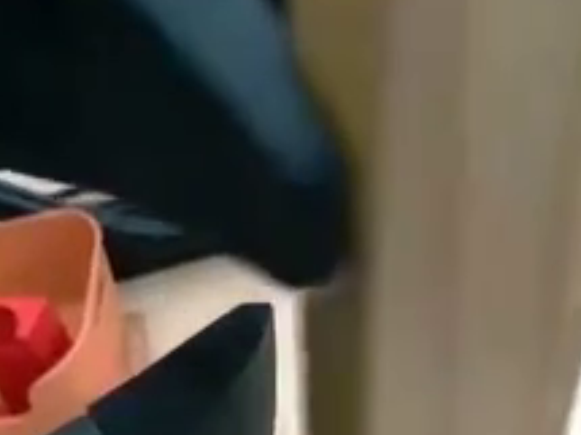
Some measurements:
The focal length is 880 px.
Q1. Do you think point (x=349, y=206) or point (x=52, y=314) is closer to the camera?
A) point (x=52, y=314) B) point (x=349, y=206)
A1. B)

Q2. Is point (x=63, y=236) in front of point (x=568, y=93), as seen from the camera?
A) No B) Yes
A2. A)

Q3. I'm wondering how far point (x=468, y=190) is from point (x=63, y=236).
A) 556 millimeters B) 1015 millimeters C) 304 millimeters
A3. A)

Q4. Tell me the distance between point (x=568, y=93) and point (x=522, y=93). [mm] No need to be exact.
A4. 4 millimeters

